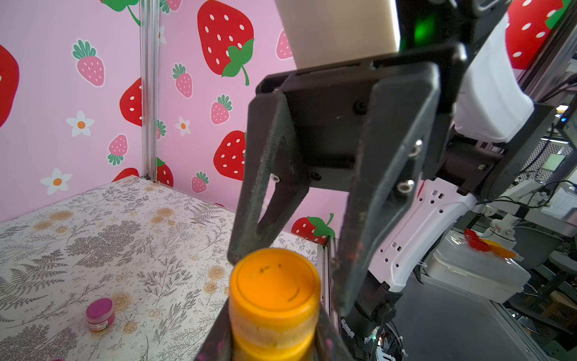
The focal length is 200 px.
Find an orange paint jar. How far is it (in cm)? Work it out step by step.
Location: (274, 328)
Edges: (229, 304), (319, 304)
Span in the image = 319 − 229 = 90 px
Real span ≈ 2.9 cm
Distance = focal length × real span ÷ span in the image = 200 × 2.9 ÷ 90 = 6.4 cm
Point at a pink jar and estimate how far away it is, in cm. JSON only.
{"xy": [100, 314], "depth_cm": 30.8}
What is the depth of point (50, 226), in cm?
45.6
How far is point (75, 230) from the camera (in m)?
0.463
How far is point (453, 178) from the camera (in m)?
0.307
